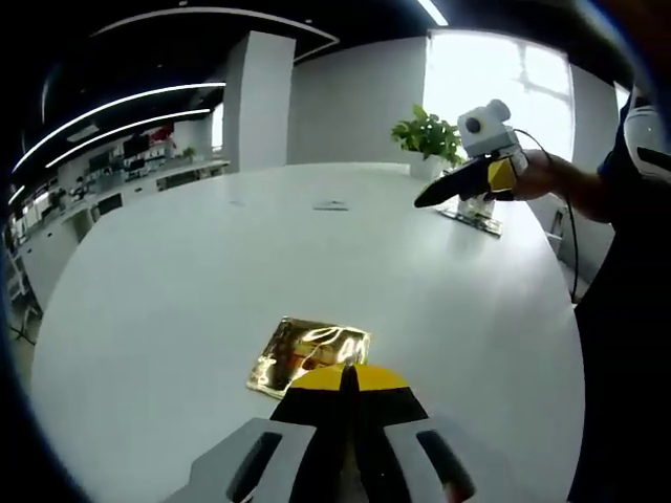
[request] which of the gold foil sachet seen at (310, 352) and the flat dark tray seen at (472, 218) does the camera see from farther away
[reply] The flat dark tray.
[request] Depth reading at the potted plant seen at (427, 139)?
[reply] About 847 millimetres.
[request] Estimate the true distance between the gold foil sachet seen at (310, 352) and the flat dark tray seen at (472, 218).
[reply] About 437 millimetres.
[request] I want to know how far pixel (355, 349) is from the camera.
[reply] About 137 millimetres.
[request] How far away from the viewer does pixel (232, 379) sit?
[reply] About 106 millimetres.
[request] How far away from the viewer does pixel (523, 178) sit?
[reply] About 210 millimetres.
[request] Where along the depth axis is pixel (173, 375), counting from the camera?
[reply] About 96 millimetres.
[request] I want to know how far pixel (308, 362) is from the camera.
[reply] About 125 millimetres.
